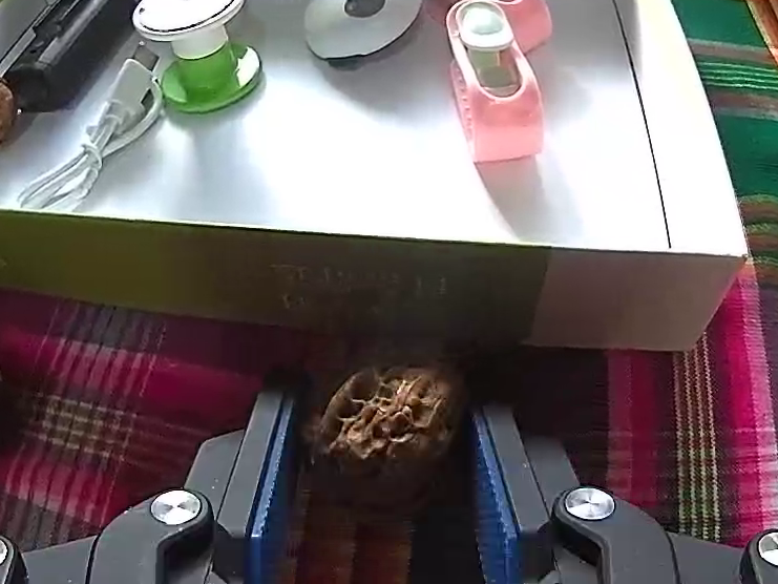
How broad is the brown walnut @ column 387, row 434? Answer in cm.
approximately 2.1 centimetres
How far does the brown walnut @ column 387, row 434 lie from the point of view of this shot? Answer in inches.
approximately 3.8 inches
